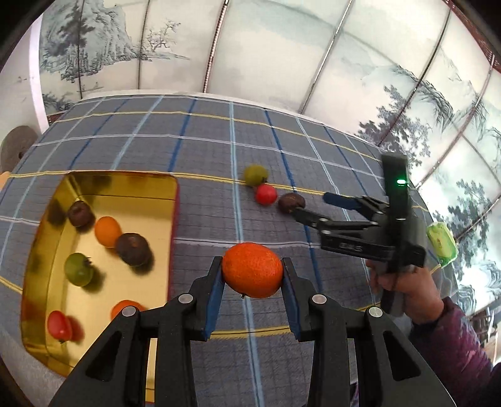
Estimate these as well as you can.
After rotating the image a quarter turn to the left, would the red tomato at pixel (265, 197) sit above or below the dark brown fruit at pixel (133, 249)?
above
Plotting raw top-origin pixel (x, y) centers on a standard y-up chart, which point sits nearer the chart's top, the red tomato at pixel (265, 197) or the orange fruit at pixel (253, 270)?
the orange fruit
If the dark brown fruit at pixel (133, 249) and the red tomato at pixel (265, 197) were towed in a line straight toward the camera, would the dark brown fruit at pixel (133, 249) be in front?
yes
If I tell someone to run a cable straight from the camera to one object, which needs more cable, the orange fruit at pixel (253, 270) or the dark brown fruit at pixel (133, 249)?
the dark brown fruit
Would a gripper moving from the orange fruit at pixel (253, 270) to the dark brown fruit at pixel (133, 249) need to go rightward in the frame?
no
